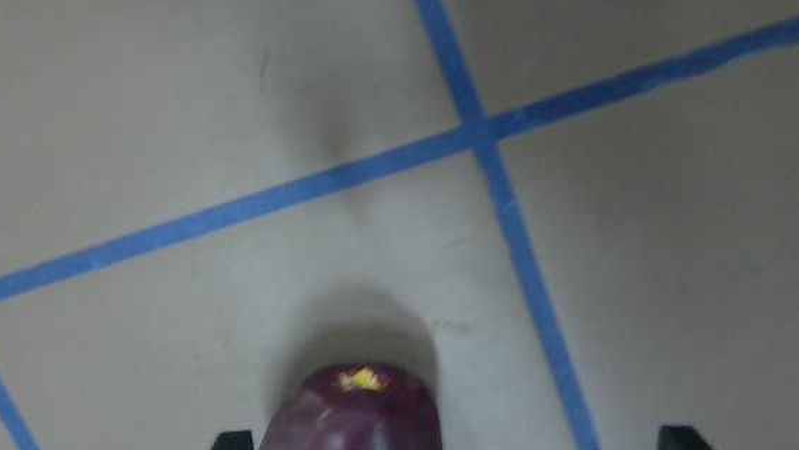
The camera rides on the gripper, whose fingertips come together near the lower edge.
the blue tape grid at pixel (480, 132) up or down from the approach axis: Up.
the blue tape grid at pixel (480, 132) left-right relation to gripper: Right.
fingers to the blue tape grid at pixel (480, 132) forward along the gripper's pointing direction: 10 centimetres.
